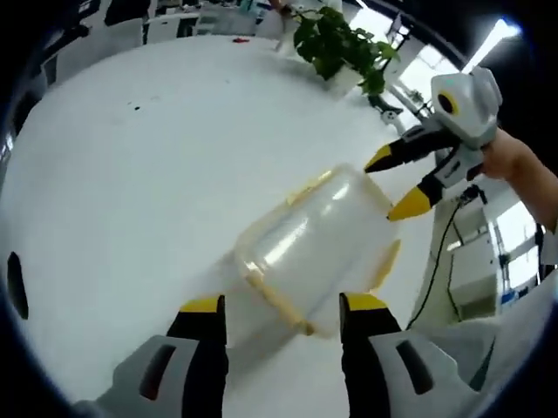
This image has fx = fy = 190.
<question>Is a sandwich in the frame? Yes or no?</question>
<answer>no</answer>
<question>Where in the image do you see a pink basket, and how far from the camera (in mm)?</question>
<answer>no pink basket visible</answer>
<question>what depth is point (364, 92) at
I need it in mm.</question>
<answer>530</answer>
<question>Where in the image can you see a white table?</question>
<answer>(130, 174)</answer>
